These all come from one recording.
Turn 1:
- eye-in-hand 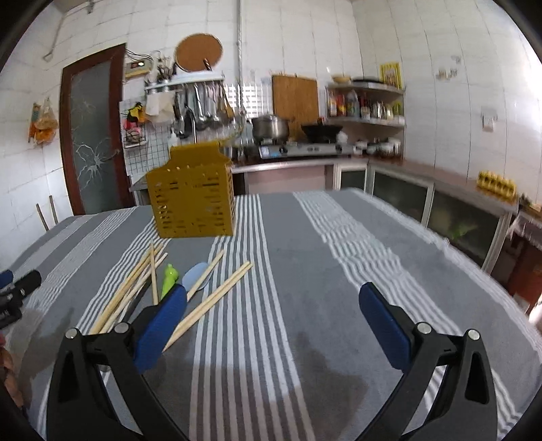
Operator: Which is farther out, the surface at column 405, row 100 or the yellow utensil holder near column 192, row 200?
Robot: The surface at column 405, row 100
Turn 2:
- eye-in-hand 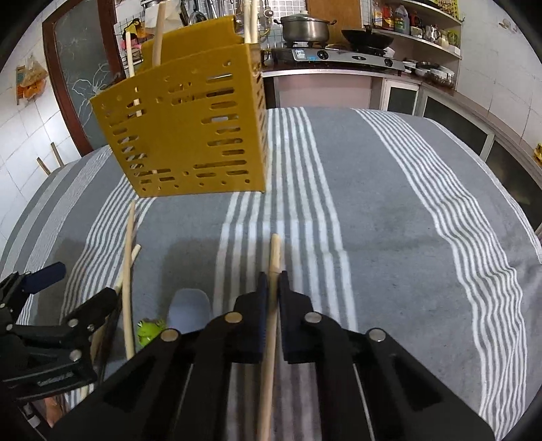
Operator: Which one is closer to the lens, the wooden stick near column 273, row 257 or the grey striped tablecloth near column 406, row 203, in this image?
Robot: The wooden stick
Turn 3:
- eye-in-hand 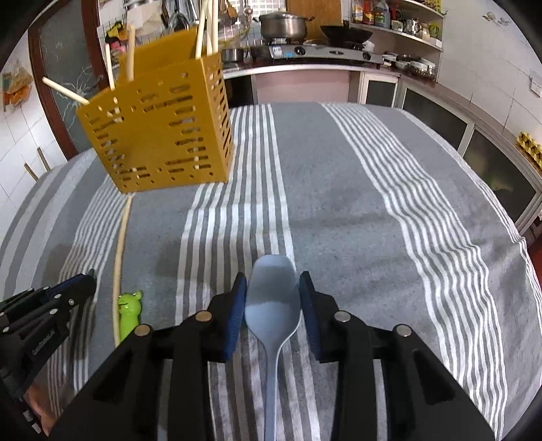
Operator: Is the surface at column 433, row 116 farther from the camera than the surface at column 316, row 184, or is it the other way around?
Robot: The surface at column 433, row 116
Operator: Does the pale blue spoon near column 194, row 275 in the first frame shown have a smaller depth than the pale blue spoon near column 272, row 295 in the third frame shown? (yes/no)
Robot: No
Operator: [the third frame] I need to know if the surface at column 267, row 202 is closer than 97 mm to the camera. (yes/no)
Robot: No
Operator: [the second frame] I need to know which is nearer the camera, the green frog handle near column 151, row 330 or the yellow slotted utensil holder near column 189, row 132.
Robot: The green frog handle
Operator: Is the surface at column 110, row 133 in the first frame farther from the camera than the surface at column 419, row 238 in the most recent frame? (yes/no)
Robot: Yes
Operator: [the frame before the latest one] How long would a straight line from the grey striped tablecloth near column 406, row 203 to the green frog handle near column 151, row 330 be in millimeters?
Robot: ~221 mm
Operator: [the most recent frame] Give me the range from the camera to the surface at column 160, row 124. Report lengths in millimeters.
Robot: ~155 mm
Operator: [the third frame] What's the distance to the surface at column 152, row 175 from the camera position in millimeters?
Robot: ~200 mm
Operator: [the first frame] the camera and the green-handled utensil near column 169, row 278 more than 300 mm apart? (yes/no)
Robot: No
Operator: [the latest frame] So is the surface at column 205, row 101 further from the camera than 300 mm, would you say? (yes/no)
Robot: No
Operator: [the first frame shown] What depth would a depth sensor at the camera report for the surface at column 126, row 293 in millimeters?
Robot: ~218 mm
